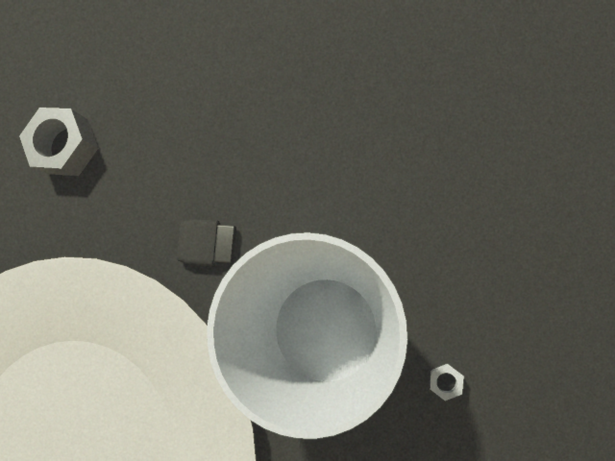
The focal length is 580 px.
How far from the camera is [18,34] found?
1.301ft

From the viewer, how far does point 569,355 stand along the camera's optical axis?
0.311 metres

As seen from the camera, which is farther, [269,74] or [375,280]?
[269,74]

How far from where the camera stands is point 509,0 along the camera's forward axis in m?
0.344

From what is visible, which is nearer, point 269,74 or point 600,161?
point 600,161

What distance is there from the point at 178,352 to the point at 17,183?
163 millimetres

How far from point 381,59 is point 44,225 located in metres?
0.237

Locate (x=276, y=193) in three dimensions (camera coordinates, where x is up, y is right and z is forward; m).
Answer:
(0.022, -0.019, 0.350)

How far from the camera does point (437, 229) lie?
331mm

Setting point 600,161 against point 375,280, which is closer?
point 375,280

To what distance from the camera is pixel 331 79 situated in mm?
355

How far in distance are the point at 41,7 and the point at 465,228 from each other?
0.320 m

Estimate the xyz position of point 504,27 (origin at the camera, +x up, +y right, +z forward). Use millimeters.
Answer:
(117, 112, 342)

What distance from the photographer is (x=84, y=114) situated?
1.243 feet

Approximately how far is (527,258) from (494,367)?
0.061m

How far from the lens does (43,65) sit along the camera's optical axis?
38.9cm

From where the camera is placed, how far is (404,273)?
0.331m
